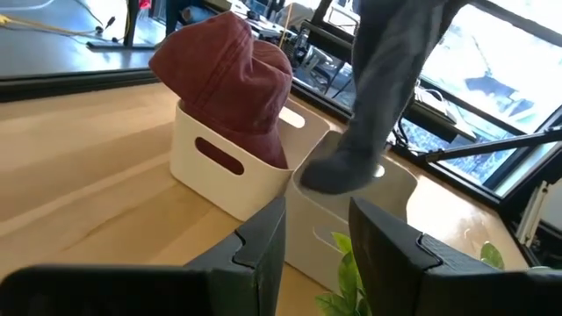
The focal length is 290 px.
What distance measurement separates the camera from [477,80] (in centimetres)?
262.3

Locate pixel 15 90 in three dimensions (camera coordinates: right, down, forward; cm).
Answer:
(-28.8, -7.5, 30.2)

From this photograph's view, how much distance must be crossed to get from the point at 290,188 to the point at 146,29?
333.2 centimetres

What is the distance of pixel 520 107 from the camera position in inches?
101.75

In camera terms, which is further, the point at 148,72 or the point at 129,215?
the point at 148,72

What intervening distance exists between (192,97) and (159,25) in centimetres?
338.8

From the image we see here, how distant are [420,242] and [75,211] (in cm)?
26.1

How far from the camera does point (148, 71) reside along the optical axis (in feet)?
1.535

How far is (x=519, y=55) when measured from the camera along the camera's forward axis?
2.449 m

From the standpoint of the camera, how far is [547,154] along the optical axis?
0.605 metres

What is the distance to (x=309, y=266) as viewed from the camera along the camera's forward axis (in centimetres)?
27.3

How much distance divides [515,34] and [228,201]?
3140 millimetres

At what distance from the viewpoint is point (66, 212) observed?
0.227 metres

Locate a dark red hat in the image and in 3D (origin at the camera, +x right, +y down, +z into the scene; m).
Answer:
(234, 75), at (-0.048, -0.083, 0.274)

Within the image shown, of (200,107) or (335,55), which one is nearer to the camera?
(200,107)

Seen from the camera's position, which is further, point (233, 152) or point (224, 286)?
point (233, 152)

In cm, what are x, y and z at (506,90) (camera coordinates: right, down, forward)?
(203.7, -63.8, 257.3)

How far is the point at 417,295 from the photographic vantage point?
0.171 feet
